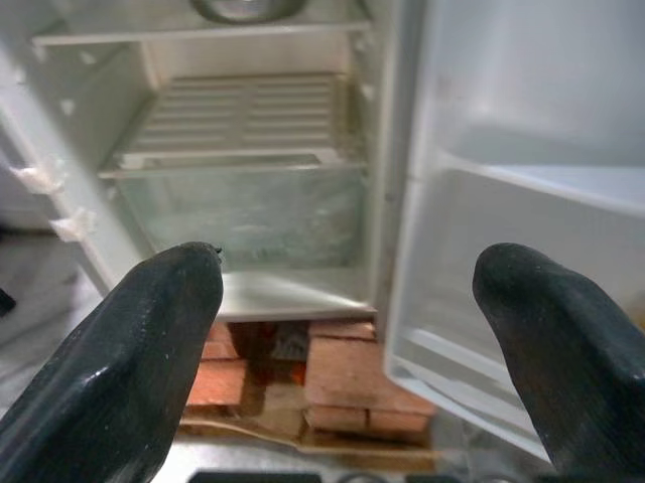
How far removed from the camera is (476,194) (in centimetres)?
31.0

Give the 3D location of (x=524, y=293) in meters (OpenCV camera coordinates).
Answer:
(0.040, 0.010, 0.083)

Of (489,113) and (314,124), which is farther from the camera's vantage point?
(314,124)

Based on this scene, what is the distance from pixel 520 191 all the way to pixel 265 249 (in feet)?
1.542

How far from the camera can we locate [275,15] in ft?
1.439

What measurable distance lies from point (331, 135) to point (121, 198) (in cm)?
31.7

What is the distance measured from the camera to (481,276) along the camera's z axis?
10.0cm

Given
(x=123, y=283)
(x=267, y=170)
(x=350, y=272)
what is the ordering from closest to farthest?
(x=123, y=283), (x=267, y=170), (x=350, y=272)

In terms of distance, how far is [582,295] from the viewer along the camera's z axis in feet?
0.232

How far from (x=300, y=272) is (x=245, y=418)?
30.0 cm

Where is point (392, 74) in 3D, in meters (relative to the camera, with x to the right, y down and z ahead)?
(0.050, -0.124, 0.306)

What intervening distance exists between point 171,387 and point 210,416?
755 mm

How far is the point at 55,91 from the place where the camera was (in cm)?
48.2

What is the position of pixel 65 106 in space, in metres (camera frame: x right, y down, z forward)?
(-0.317, -0.165, 0.497)

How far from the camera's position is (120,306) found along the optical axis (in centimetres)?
6.6

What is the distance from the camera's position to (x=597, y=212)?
26.5cm

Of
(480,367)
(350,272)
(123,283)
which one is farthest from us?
(350,272)

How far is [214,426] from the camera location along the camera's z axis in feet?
2.347

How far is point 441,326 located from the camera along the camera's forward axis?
0.450 m

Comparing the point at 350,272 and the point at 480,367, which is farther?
the point at 350,272

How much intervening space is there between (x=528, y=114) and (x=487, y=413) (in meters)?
0.334

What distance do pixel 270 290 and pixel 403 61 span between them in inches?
18.66

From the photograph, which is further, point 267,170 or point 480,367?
point 267,170
